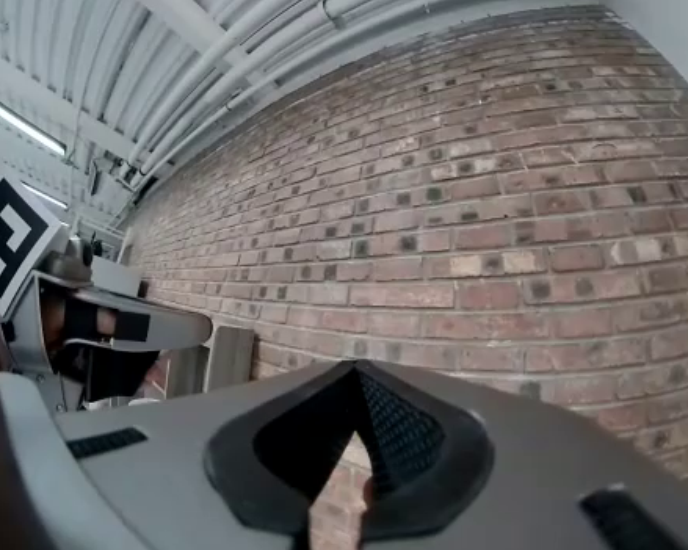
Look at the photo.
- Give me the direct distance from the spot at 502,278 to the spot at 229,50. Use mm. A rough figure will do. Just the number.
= 1426
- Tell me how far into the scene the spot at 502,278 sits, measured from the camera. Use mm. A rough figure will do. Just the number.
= 389
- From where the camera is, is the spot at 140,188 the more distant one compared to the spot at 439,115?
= Yes.
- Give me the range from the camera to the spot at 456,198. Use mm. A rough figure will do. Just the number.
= 468
